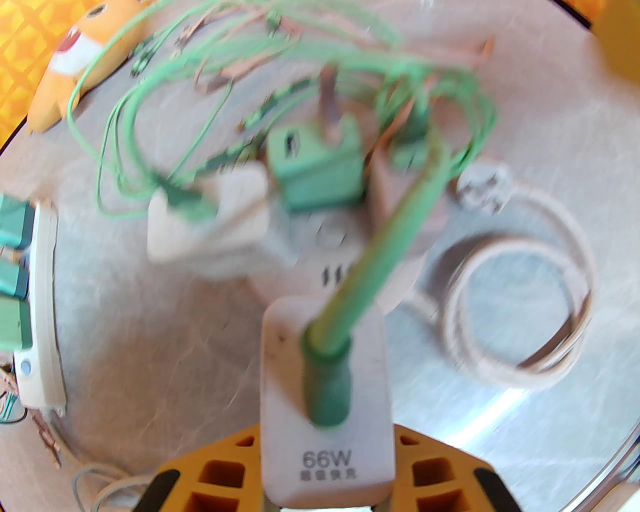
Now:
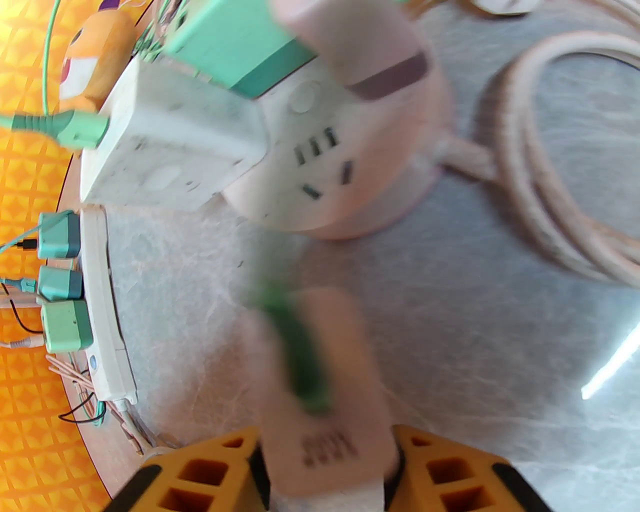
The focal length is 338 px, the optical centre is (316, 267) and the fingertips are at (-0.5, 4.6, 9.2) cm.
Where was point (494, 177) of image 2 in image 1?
[435, 319]
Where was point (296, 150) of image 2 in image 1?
[323, 275]
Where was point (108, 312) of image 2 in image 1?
[48, 320]
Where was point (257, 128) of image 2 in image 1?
[297, 245]
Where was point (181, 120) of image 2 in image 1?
[278, 239]
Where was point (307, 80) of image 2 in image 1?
[338, 221]
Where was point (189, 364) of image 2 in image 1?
[147, 394]
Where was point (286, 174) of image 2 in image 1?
[311, 289]
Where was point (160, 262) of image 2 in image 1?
[128, 295]
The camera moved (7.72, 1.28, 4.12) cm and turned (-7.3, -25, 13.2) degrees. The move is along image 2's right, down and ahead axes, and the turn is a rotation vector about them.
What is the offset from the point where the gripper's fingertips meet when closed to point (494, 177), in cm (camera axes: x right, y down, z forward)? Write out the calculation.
Same point in image 1: (435, 319)
Lens distortion: small
Without the rotation = (435, 319) rotated by (7.3, 25, -13.2) degrees = (651, 227)
Disparity in x = 651 - 494 = 157 px
Pixels from centre = 651 - 316 = 335 px
Depth = (focal length * move right - pixels from centre * move ahead) / disparity = (338 * 7.72 - 335 * 4.12) / 157 = (2609.36 - 1380.2) / 157 = 1229.16 / 157 = 7.8 cm
Right of the camera ~ 4.8 cm
Down from the camera ~ -2.4 cm
Offset = (right, down, depth) - fingertips = (4.8, -2.4, 7.8) - (-0.5, 4.6, 9.2) = (5.3, -7.0, -1.4) cm
Between the fingers? no
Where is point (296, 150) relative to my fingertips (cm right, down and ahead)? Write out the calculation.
Same point in image 1: (323, 275)
Lens distortion: small
Without the rotation = (323, 275) rotated by (7.3, 25, -13.2) degrees = (478, 209)
Disparity in x = 478 - 296 = 182 px
Pixels from centre = 478 - 316 = 162 px
Depth = (focal length * move right - pixels from centre * move ahead) / disparity = (338 * 7.72 - 162 * 4.12) / 182 = (2609.36 - 667.44) / 182 = 1941.92 / 182 = 10.7 cm
Right of the camera ~ -0.7 cm
Down from the camera ~ -3.9 cm
Offset = (right, down, depth) - fingertips = (-0.7, -3.9, 10.7) - (-0.5, 4.6, 9.2) = (-0.2, -8.5, 1.5) cm
Between the fingers? no
